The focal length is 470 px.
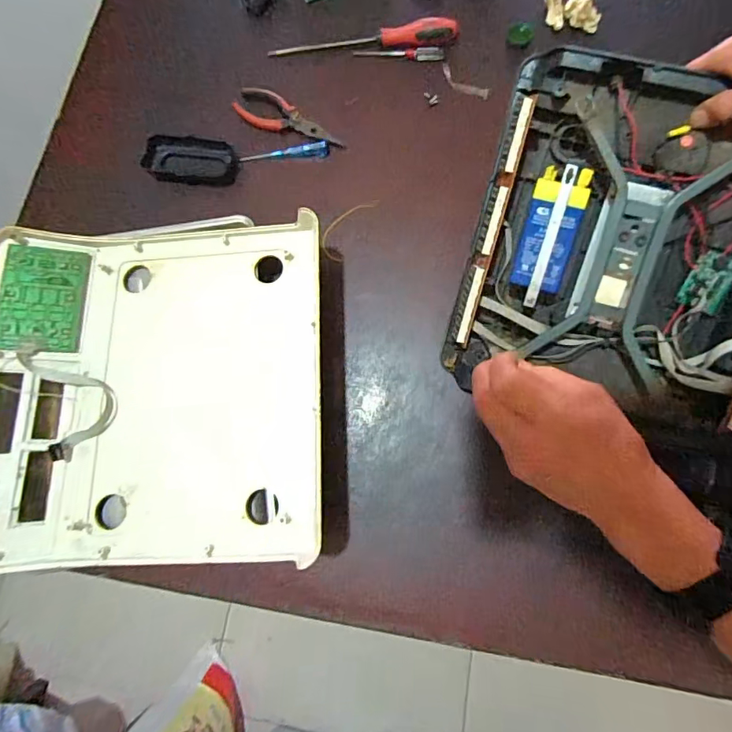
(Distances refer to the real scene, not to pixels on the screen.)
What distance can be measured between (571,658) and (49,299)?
0.639 metres

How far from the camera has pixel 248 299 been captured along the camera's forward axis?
520 millimetres

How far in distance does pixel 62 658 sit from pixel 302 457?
4.690 ft

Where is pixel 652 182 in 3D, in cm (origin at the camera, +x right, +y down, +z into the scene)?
(26.5, -17.1, 40.6)

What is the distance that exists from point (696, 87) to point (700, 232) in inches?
5.01

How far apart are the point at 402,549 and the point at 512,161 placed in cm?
40.5

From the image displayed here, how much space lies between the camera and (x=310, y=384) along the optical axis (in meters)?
0.499

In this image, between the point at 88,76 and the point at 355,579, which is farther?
the point at 88,76

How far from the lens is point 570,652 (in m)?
0.474

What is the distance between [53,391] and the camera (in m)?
0.519

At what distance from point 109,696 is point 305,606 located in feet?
3.964

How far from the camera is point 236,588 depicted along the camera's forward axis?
0.518 meters

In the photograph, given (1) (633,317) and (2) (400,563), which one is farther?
(2) (400,563)

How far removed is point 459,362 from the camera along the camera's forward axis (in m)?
0.505

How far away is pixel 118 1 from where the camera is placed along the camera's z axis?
2.188 feet

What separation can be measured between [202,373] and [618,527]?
1.352 feet

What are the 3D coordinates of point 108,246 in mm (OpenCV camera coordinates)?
(-283, -137, 534)

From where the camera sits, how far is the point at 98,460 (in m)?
0.512

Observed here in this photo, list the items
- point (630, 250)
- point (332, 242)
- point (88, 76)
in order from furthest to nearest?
point (88, 76)
point (332, 242)
point (630, 250)

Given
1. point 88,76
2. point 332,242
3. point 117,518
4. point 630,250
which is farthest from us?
point 88,76

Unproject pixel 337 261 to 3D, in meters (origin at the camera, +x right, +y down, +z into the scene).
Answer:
(-0.031, -0.126, 0.551)

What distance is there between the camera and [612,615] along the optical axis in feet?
1.569
